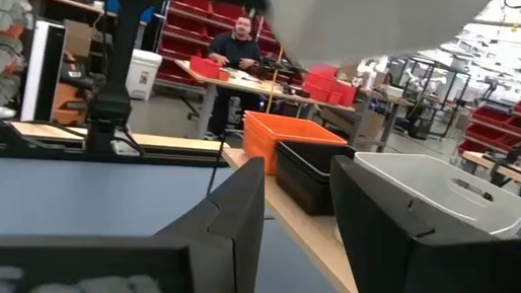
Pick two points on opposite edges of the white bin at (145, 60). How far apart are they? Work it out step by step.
True size: about 53.6 cm
Edge pixels: (137, 98), (148, 52)
Apparent size = sqrt((148 - 137)^2 + (98 - 52)^2) = 47 px
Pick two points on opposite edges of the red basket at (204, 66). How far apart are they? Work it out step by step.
True size: about 23.9 cm
Edge pixels: (189, 63), (219, 71)
Apparent size = sqrt((219 - 189)^2 + (71 - 63)^2) = 31 px
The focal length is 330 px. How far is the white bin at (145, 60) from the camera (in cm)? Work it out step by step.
Depth = focal length * true size / apparent size = 330 * 53.6 / 47 = 376.3 cm
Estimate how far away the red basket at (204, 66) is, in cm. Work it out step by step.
Depth = focal length * true size / apparent size = 330 * 23.9 / 31 = 254.4 cm
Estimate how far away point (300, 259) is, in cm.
56.5
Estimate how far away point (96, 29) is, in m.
3.544
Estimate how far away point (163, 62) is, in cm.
390.4
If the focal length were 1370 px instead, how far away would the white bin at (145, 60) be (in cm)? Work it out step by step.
Depth = focal length * true size / apparent size = 1370 * 53.6 / 47 = 1562.4 cm
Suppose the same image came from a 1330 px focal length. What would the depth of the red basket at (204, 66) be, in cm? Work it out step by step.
Depth = focal length * true size / apparent size = 1330 * 23.9 / 31 = 1025.4 cm
